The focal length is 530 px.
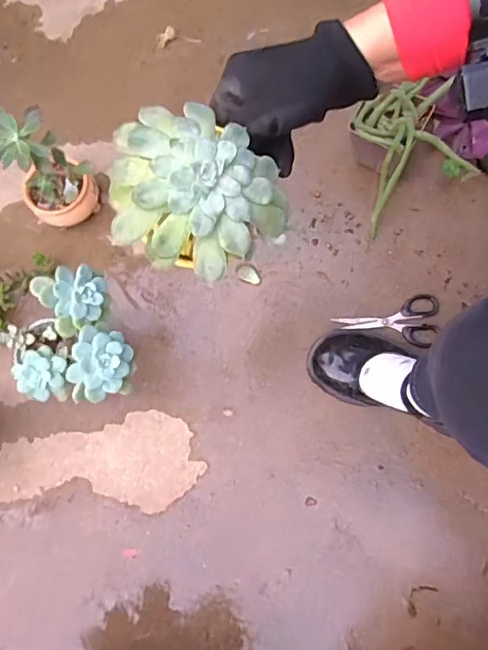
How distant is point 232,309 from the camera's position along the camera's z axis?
0.803 metres

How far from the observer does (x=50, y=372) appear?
2.215ft

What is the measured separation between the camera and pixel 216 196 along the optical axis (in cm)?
35.2

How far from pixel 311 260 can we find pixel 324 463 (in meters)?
0.299

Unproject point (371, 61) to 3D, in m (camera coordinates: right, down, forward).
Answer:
(0.089, -0.182, 0.357)

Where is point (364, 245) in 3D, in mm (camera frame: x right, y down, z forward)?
(187, -123, 797)

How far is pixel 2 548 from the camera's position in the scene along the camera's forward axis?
2.574ft

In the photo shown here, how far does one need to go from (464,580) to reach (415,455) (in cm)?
16.9

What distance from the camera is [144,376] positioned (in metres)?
0.804

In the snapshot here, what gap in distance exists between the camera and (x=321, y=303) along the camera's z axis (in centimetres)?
78.6

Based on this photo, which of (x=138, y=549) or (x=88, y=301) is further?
(x=138, y=549)

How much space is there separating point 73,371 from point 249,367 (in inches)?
9.51

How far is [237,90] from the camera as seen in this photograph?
390 mm

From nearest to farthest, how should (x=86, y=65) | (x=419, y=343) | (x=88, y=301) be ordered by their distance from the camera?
(x=88, y=301)
(x=419, y=343)
(x=86, y=65)

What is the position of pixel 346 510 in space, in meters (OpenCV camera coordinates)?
(0.143, 0.254, 0.726)

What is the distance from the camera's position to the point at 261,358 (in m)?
0.782

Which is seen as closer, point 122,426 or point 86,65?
point 122,426

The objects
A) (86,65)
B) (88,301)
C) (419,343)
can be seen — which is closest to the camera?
(88,301)

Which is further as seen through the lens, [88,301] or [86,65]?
[86,65]

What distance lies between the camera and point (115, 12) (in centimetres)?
93.4

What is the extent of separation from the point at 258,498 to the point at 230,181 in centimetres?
51.5

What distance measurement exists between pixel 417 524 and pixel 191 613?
323mm

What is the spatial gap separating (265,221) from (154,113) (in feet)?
0.339
